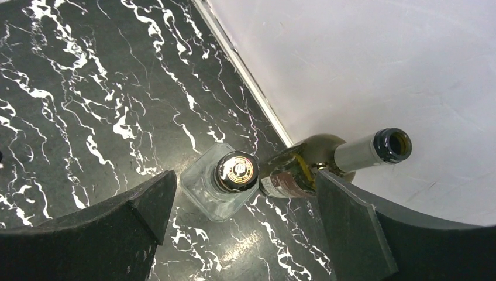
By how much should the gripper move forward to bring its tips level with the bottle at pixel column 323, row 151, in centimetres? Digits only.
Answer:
9
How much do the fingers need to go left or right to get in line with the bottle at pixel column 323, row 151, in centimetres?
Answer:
8 right
